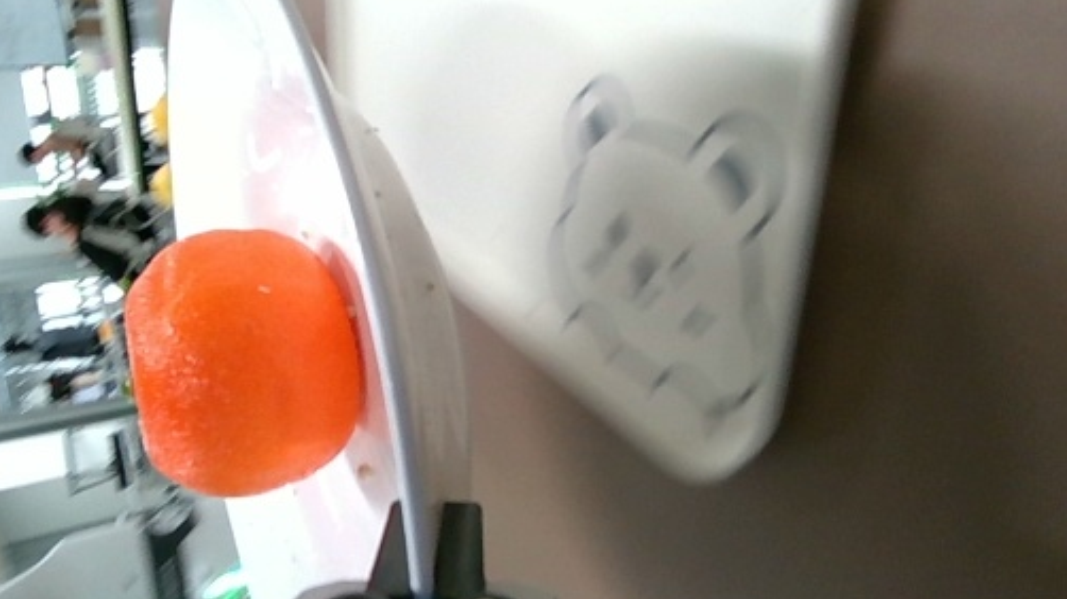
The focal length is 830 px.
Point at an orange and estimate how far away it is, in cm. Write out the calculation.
Pixel: (243, 347)
Edge pixels: (225, 229), (265, 490)
Size in the image = sqrt((265 - 225)^2 + (490 - 229)^2) = 264 px
True size: about 6.8 cm
Depth = focal length * true size / size in the image = 830 * 6.8 / 264 = 21.4 cm
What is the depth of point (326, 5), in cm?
55.2
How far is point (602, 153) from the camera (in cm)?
29.5
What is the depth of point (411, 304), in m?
0.168
